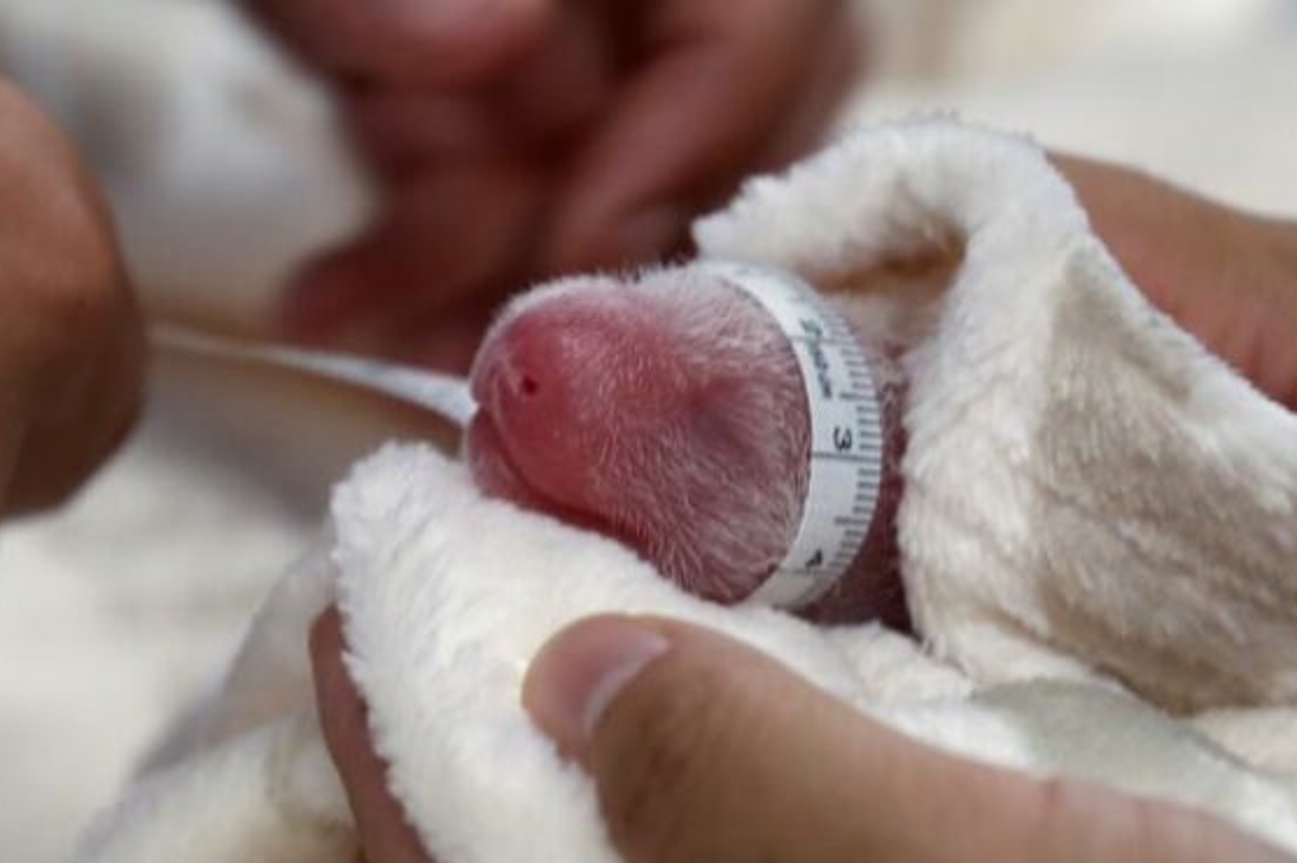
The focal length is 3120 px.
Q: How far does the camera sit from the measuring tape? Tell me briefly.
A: I'd say 28.0 cm.
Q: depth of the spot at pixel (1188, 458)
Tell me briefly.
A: That's 27.7 cm.
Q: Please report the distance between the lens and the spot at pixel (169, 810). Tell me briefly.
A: The spot at pixel (169, 810) sits about 29.1 cm away.
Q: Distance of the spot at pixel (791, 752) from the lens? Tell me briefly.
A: Close to 23.7 cm.
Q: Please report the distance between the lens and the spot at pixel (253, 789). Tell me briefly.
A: I'd say 29.0 cm.
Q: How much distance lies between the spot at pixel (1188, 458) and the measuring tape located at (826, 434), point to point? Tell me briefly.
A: That's roughly 3.2 cm.
